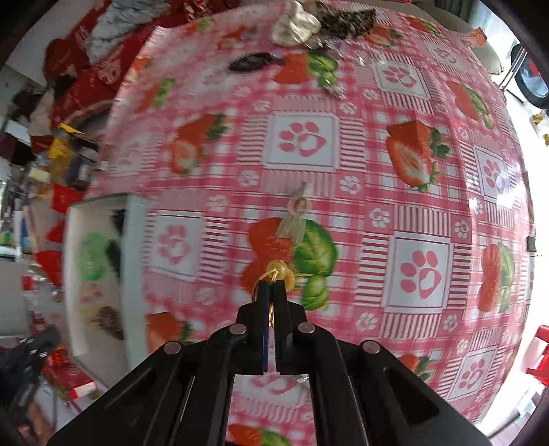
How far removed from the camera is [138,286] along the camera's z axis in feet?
0.692

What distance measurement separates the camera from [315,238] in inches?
7.22

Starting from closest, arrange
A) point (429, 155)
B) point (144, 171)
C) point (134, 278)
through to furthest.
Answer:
point (429, 155), point (134, 278), point (144, 171)

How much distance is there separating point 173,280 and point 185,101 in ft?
0.812

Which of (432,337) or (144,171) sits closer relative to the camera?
(432,337)

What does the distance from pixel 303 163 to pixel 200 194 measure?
110 mm

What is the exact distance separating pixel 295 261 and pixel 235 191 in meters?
0.090

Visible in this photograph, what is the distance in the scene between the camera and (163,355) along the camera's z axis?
0.200ft

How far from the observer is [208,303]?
0.656 feet

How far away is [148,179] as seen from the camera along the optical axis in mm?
241

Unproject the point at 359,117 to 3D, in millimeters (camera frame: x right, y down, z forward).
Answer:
(96, -124, 186)

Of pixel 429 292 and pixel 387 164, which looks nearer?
pixel 429 292

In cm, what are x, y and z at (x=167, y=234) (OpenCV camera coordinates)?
(-11.5, 0.0, 22.0)

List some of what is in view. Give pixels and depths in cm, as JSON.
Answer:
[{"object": "pale tassel earring", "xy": [297, 220], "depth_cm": 18.8}]

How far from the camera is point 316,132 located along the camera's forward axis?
19.4 centimetres

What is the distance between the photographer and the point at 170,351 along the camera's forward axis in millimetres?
64

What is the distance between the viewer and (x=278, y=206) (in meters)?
0.195

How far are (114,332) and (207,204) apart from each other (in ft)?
0.752
